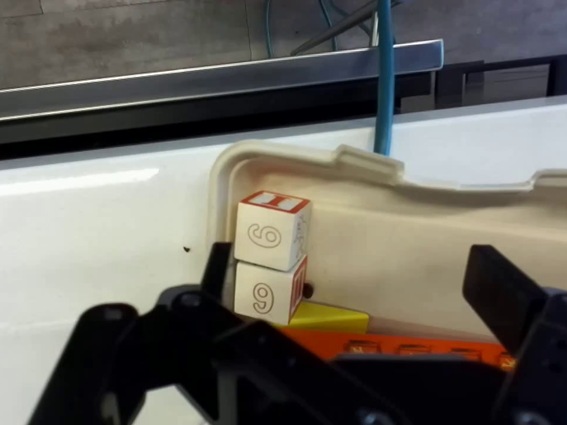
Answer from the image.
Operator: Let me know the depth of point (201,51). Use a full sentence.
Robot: Point (201,51) sits 1.023 m from the camera.
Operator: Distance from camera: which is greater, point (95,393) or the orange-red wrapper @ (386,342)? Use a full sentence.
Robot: Of point (95,393) and the orange-red wrapper @ (386,342), the camera is farther from the orange-red wrapper @ (386,342).
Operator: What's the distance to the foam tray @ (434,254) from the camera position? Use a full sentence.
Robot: The distance from the camera to the foam tray @ (434,254) is 0.230 m.
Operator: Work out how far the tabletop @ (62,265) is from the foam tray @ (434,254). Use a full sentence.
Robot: In the real scene, the tabletop @ (62,265) and the foam tray @ (434,254) are separated by 0.206 m, point to point.
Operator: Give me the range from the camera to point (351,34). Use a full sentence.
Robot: The image puts point (351,34) at a depth of 1.043 m.
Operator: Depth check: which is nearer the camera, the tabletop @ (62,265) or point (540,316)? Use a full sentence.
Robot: Looking at the tabletop @ (62,265) and point (540,316), what sits nearer the lens is point (540,316).
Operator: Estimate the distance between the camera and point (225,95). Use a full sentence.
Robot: The distance from the camera to point (225,95) is 0.275 m.
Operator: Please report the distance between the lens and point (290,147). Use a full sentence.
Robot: In this image, the depth of point (290,147) is roughly 0.213 m.
